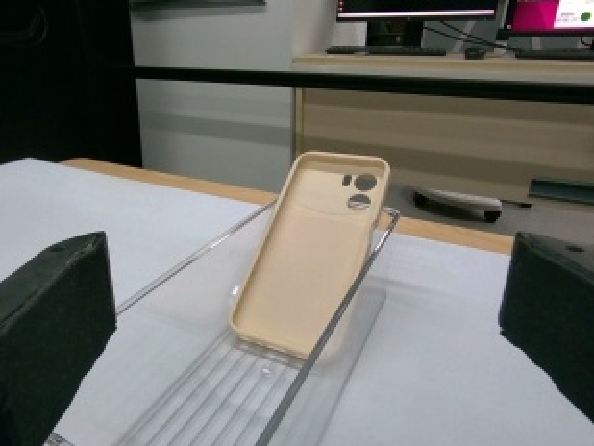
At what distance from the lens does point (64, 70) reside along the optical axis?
1.490 meters

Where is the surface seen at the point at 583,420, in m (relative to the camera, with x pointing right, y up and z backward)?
(0.155, -0.107, -0.237)

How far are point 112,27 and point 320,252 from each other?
60.31 inches

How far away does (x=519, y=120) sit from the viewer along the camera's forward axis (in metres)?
1.283

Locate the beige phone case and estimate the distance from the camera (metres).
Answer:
(304, 254), 0.309 metres

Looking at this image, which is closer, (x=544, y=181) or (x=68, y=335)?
(x=68, y=335)

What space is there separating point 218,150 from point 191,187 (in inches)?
46.32

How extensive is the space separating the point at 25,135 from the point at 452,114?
1.465 metres

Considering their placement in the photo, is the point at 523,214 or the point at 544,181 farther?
the point at 523,214

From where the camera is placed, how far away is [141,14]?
1661mm

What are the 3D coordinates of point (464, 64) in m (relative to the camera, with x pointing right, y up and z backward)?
(0.498, 0.475, -1.277)

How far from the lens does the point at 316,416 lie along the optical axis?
21.9 cm

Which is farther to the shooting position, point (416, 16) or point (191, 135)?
point (191, 135)

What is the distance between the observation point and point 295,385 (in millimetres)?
158

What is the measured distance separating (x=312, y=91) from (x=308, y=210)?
1.280 meters

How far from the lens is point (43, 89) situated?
4.728 feet

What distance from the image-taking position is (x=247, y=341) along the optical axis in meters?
0.283

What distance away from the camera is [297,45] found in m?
1.475
